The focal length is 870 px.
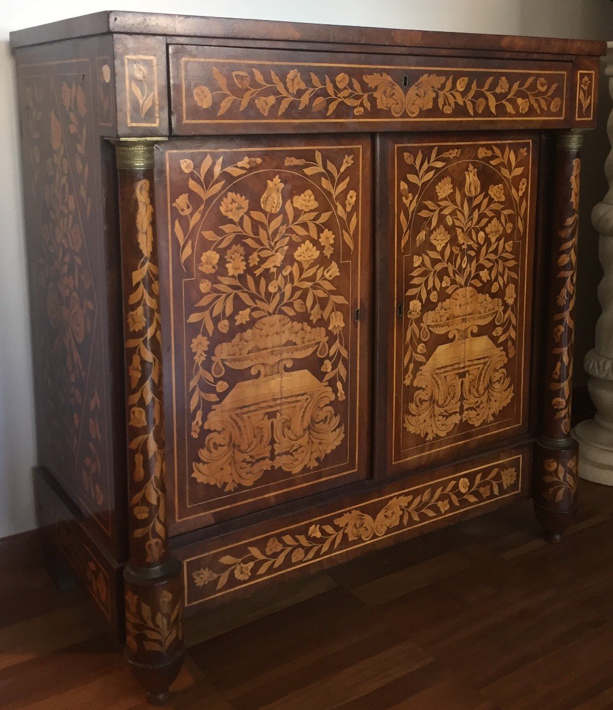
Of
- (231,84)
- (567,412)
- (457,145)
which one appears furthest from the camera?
(567,412)

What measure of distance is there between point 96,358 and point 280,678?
30.0 inches

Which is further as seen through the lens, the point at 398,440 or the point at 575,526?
the point at 575,526

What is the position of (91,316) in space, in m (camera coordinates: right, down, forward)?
(-0.42, -0.08, 1.68)

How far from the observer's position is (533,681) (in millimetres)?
1792

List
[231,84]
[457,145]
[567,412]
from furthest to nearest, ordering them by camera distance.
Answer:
[567,412] → [457,145] → [231,84]

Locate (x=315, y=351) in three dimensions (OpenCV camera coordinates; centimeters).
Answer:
(2, -1, 183)

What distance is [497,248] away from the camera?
2080 mm

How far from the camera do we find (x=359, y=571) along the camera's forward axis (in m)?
2.22

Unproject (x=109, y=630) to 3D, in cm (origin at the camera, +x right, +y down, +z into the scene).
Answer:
(-44, 62, 195)

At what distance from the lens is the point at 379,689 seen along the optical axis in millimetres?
1770

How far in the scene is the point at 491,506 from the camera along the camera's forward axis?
2.23 metres

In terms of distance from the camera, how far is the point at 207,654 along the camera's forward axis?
1.88 meters

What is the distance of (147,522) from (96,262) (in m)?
0.50

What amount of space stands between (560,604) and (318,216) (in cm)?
110

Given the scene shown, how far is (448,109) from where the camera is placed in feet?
6.06

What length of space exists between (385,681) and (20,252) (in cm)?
128

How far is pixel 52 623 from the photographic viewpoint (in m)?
1.99

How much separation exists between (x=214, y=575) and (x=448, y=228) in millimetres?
919

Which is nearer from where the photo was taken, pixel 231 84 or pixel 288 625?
pixel 231 84

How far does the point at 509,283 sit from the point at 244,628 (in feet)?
3.40

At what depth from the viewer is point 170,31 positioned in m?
1.44

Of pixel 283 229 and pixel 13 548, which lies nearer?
pixel 283 229
